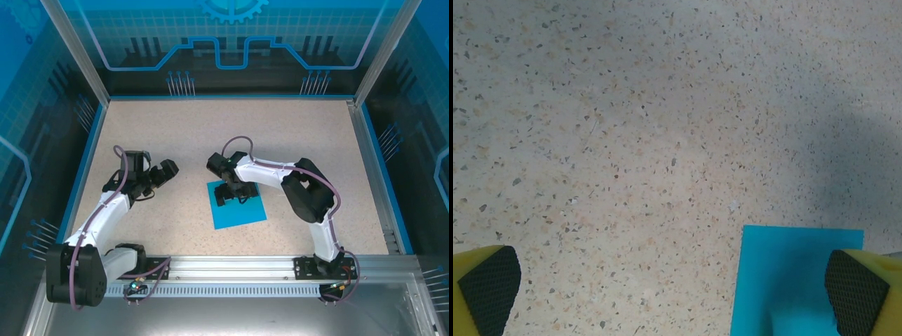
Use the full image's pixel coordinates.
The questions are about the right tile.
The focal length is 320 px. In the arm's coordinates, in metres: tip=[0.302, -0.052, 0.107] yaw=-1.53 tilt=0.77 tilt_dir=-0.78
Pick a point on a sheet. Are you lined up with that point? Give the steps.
Sheet: at (791, 277)
Spot straight below the gripper: (569, 210)
Error right in the image: about 0.194 m
Error up in the image: about -0.079 m
Image right, in the arm's axes = (cos(yaw), sin(yaw)) = (cos(-1.53), sin(-1.53)) = (0.041, -0.999)
Image up, in the arm's axes = (-sin(yaw), cos(yaw)) = (0.999, 0.041)
Move = error right * image right + error up * image up = 0.194 * (0.041, -0.999) + (-0.079) * (0.999, 0.041) = (-0.071, -0.197) m
New position = tip + move = (0.302, -0.052) + (-0.071, -0.197) = (0.231, -0.249) m
Distance to move = sqrt((-0.071)^2 + (-0.197)^2) = 0.209 m
Lined up (within 0.02 m)? 0.209 >= 0.02, so no
